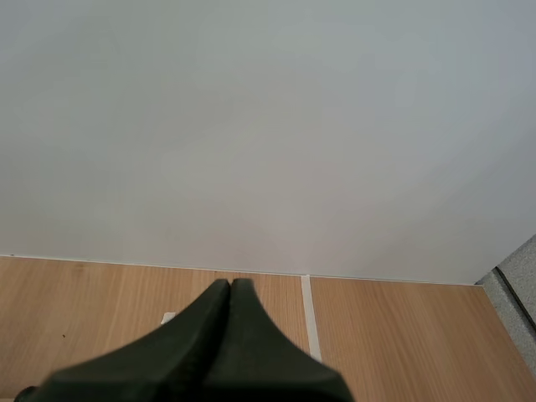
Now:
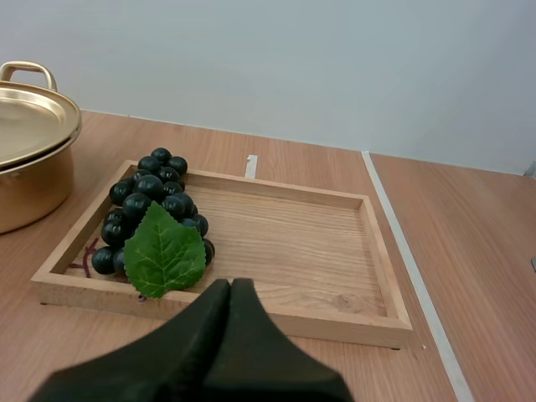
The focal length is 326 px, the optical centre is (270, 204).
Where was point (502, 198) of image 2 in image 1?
[448, 333]
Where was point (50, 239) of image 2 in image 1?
out of view
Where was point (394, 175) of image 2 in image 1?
[333, 316]
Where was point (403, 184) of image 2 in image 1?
[342, 333]
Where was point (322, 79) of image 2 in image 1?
[248, 222]
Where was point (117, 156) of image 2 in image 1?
out of view
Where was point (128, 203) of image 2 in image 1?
out of view
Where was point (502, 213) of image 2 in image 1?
[446, 366]
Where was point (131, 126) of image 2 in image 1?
[14, 277]
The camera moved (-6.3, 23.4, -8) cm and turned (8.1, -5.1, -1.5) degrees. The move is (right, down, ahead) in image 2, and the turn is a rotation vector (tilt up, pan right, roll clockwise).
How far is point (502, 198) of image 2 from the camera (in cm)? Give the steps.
Same point in image 1: (448, 333)
Lens distortion: small
Without the rotation = (448, 333) rotated by (-8.1, 5.1, 1.5) degrees = (498, 405)
Disparity in y = 405 − 198 = 207 px
Pixels from centre = 405 − 204 = 201 px
Depth = (focal length × move down − pixels from centre × move ahead) ÷ disparity = (326 × 23.4 − 201 × (-8)) ÷ 207 = (7628.4 − (-1608)) ÷ 207 = 9236.4 ÷ 207 = 44.6 cm
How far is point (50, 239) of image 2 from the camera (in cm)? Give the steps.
Same point in image 1: out of view, so can't triangulate
Depth by eye ≈ 27.2 cm
